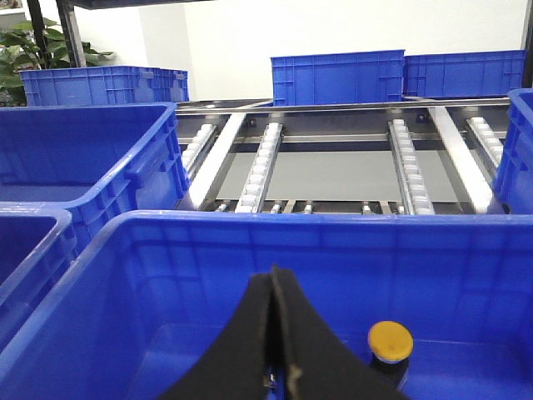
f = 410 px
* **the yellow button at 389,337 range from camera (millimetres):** 369
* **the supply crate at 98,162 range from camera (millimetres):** 798
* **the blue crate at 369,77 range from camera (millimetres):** 1375
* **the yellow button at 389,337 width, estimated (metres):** 0.038
